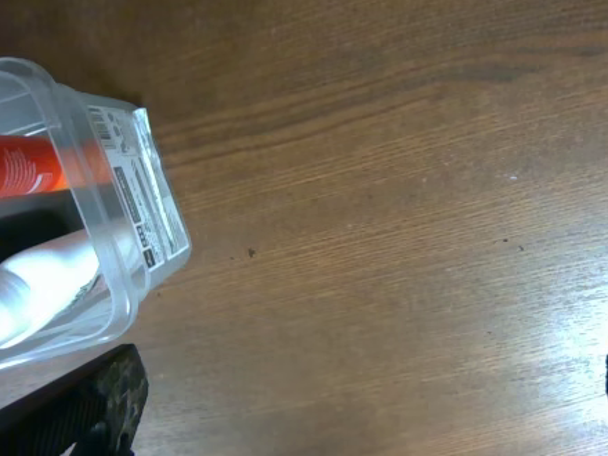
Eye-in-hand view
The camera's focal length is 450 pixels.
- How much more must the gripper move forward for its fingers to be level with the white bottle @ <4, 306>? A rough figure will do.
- Counting only the direction the gripper points, the white bottle @ <4, 306> is ahead of the jaw tips by 0.08m.
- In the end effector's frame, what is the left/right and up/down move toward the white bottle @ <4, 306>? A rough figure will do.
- To line the gripper up with the white bottle @ <4, 306> in its own frame, it should move 0.15m left and 0.05m down.
